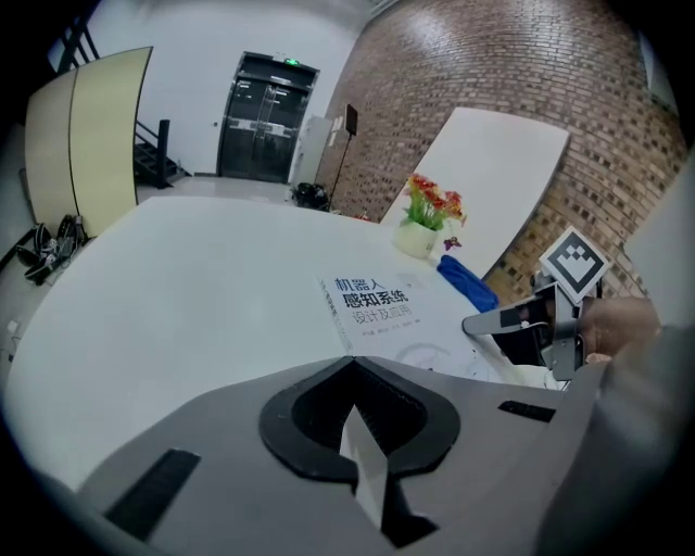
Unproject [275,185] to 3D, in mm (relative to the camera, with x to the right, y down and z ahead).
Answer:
(-2020, -2491, 3848)

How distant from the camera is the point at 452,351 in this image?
179mm

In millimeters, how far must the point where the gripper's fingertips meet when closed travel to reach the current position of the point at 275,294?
105

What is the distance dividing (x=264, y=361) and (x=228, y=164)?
5236 millimetres

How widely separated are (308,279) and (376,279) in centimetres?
10.3

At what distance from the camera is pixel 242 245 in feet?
0.66

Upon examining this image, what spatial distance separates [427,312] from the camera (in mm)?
225

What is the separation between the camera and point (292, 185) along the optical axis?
12.308ft

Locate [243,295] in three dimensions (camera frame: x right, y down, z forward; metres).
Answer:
(-0.104, 0.018, 0.143)

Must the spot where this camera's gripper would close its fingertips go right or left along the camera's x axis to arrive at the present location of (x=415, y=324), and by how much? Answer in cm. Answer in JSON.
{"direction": "right", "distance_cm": 7.5}

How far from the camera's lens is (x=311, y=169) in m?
3.39

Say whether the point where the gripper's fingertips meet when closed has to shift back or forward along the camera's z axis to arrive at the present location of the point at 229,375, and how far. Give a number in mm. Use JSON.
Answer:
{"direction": "back", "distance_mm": 20}

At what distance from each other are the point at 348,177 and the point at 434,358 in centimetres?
274.2

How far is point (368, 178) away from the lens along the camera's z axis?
1927 millimetres

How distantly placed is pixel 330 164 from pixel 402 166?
203.7 centimetres

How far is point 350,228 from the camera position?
1.262 feet

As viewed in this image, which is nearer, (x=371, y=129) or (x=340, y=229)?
(x=340, y=229)

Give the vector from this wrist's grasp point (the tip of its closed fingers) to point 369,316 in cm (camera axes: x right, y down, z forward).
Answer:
(1.4, -0.9, 7.2)

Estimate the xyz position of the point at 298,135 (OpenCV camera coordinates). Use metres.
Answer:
(-1.383, -3.771, 3.421)

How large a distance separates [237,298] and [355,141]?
2941mm

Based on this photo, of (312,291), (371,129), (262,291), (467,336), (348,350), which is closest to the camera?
(348,350)

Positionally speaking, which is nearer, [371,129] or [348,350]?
[348,350]

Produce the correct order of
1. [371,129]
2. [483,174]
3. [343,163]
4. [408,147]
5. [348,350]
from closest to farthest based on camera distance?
[348,350] < [483,174] < [408,147] < [371,129] < [343,163]

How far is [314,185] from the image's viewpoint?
116.37 inches

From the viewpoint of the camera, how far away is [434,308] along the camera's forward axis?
23.9cm

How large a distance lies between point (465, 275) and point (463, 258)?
0.59 meters

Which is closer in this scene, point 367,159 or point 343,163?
point 367,159
